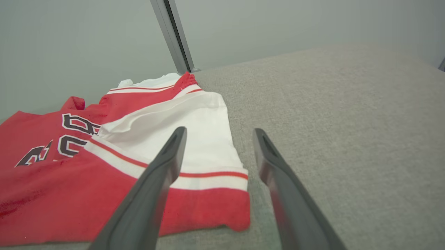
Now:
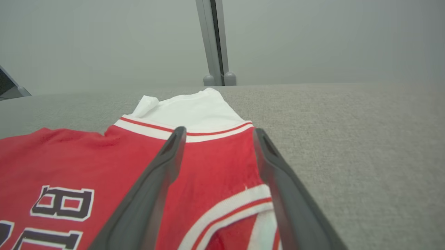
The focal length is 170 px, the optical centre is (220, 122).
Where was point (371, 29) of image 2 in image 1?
[301, 14]
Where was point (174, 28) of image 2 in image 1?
[139, 37]
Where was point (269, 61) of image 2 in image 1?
[227, 53]
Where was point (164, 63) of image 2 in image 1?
[135, 69]
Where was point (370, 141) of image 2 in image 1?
[283, 81]
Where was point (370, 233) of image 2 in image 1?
[276, 122]
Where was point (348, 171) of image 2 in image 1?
[267, 98]
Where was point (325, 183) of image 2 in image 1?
[252, 107]
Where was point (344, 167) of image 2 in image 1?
[265, 97]
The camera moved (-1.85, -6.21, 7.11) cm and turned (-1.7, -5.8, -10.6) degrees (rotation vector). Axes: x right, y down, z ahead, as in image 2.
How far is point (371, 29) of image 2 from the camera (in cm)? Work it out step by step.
In image 1: (301, 14)
Lens distortion: too large to triangulate
Depth ≈ 39.5 cm
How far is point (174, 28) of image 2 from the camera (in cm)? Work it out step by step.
In image 1: (139, 37)
Lens distortion: small
With the camera's turn undone = (139, 37) rotated by (1.7, 5.8, 10.6) degrees = (175, 22)
Disparity in y = 22 - 28 = -6 px, too small to triangulate
Depth ≈ 47.5 cm
